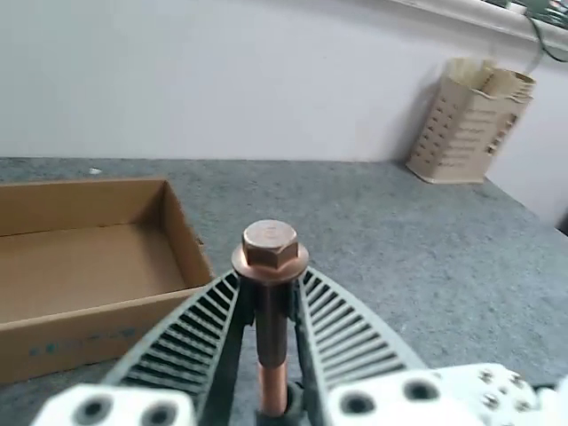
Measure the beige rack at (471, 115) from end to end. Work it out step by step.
Actual size ≈ 20.6 cm
Endpoints: (446, 182), (496, 65)
Size in pixels = √((496 - 446)² + (182 - 65)²) = 127 px
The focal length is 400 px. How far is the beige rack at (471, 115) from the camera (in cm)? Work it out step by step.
Distance = focal length × actual size / size in pixels = 400 × 20.6 / 127 = 64.9 cm
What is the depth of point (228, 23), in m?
0.45
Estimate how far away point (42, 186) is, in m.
0.33
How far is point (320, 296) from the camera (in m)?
0.11
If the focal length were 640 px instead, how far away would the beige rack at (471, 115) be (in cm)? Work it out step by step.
Distance = focal length × actual size / size in pixels = 640 × 20.6 / 127 = 103.8 cm
